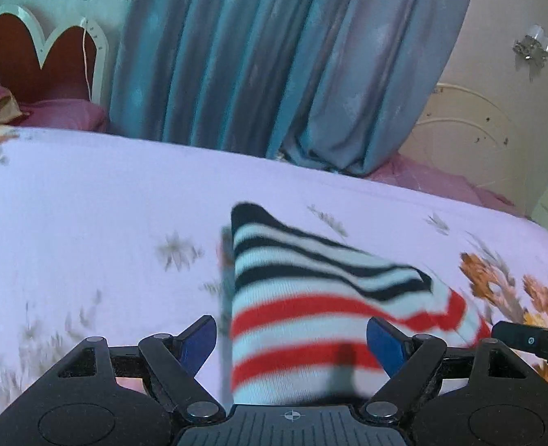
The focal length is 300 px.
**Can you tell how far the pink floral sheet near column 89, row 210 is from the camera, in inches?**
From the viewpoint of this photo, the pink floral sheet near column 89, row 210 is 11.7 inches away.

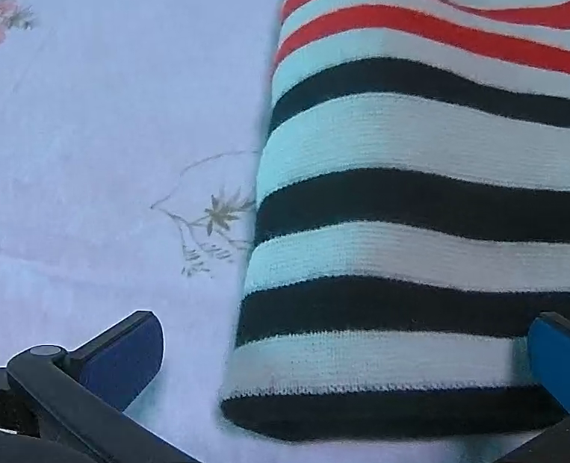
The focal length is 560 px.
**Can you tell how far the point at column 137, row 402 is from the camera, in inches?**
From the viewpoint of this photo, the point at column 137, row 402 is 7.5 inches away.

